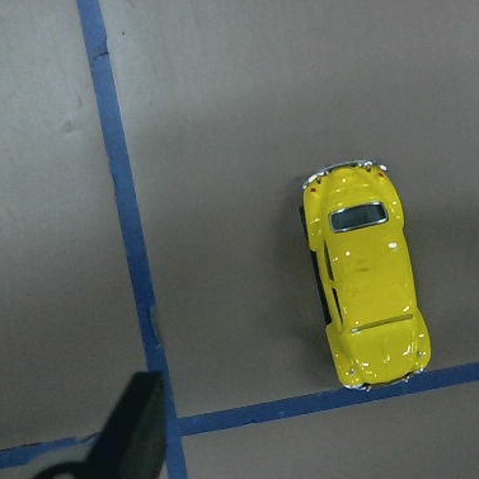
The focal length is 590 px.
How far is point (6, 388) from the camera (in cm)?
29.5
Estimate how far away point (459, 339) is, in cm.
30.7
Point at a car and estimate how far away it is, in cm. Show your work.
Position in the image: (379, 338)
Endpoints: (341, 164), (387, 383)
Size in the image = sqrt((387 - 341)**2 + (383 - 164)**2) = 224 px
True size ~ 10.8 cm
Distance = focal length * true size / size in the image = 590 * 10.8 / 224 = 28.4 cm
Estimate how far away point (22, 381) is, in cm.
29.5
